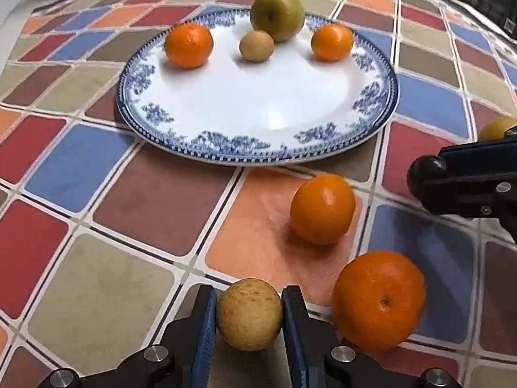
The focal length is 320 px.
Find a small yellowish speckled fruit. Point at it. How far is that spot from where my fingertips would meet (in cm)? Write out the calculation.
Where the fingertips would meet: at (248, 297), depth ≈ 13.1 cm
Small yellowish speckled fruit: at (250, 314), depth ≈ 10.4 cm
Forward = object depth − fingertip depth = 10.4 − 13.1 = -2.7 cm
Right of the fingertips ≈ 0.1 cm
Down from the fingertips ≈ -0.1 cm
Distance = √(forward² + right² + down²) = √((-2.7)² + 0.1² + (-0.1)²) = 2.7 cm
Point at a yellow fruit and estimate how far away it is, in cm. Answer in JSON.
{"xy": [497, 128], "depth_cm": 14.9}
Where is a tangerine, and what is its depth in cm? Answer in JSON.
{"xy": [189, 45], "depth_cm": 21.8}
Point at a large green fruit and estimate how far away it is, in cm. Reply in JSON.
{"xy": [277, 17], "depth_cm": 23.1}
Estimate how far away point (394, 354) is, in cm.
12.6
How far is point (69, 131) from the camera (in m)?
0.213
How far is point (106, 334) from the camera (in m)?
0.135
